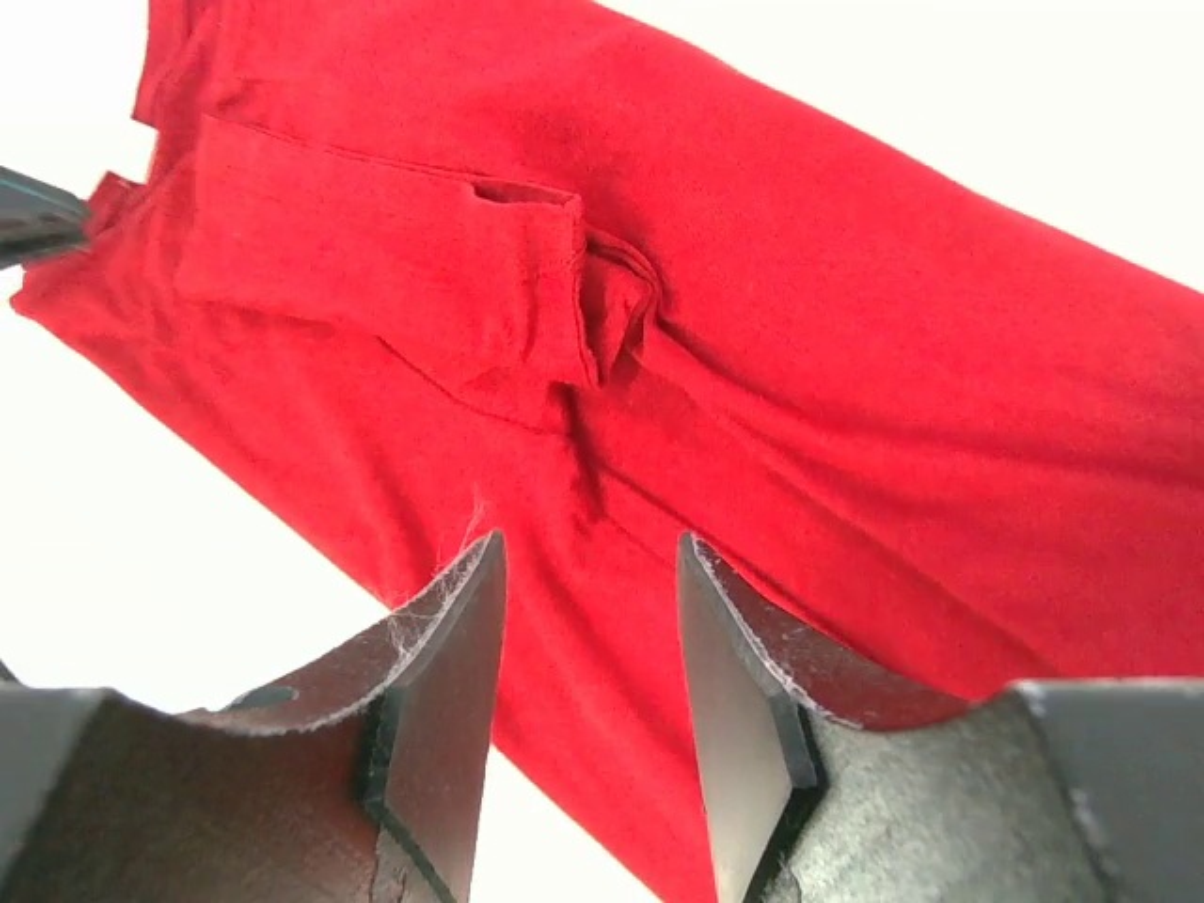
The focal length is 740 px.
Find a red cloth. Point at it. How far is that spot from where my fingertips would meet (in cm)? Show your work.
Where the fingertips would meet: pixel (588, 556), depth ~ 14.9 cm
Red cloth: pixel (454, 268), depth ~ 26.5 cm
Forward = object depth - fingertip depth = 26.5 - 14.9 = 11.6 cm
Right of the fingertips ~ -5.0 cm
Down from the fingertips ~ -8.8 cm
Total distance = sqrt(forward**2 + right**2 + down**2) = sqrt(11.6**2 + (-5.0)**2 + (-8.8)**2) = 15.4 cm
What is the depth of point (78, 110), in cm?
35.3
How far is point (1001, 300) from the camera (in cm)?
21.8
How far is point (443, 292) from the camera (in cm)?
27.0
